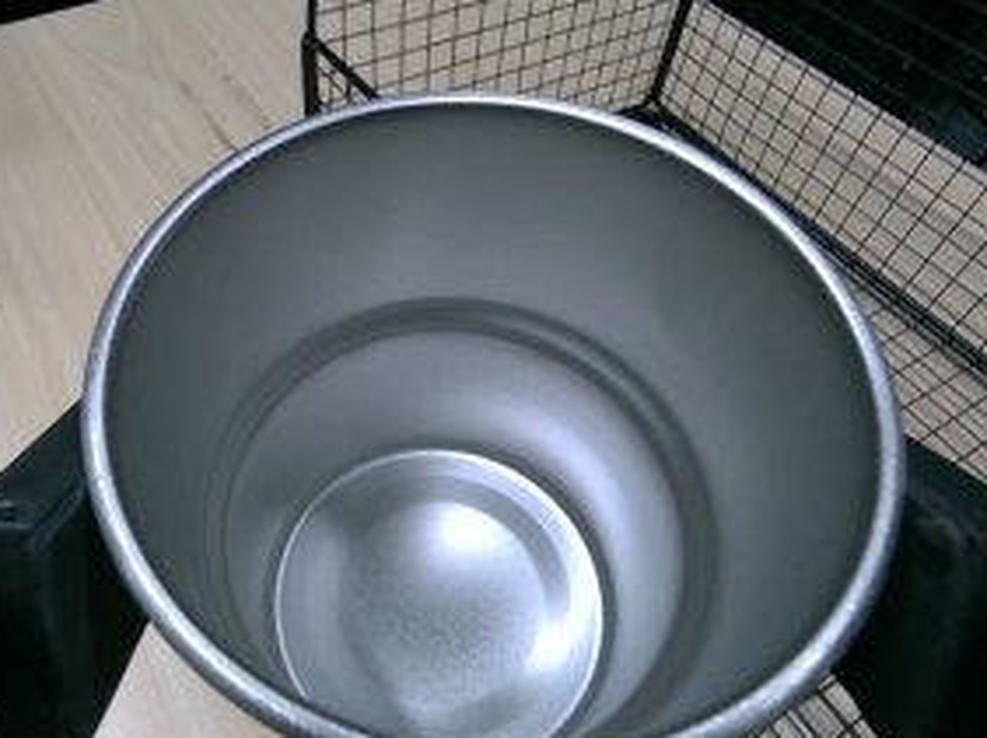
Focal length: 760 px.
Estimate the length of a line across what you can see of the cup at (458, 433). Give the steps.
Physical size ≈ 7.0 cm
Endpoints: (85, 433), (901, 433)
Apparent size = 901 - 85 = 816 px
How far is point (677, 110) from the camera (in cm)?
42.0
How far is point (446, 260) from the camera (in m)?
0.099
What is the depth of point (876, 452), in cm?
6.6
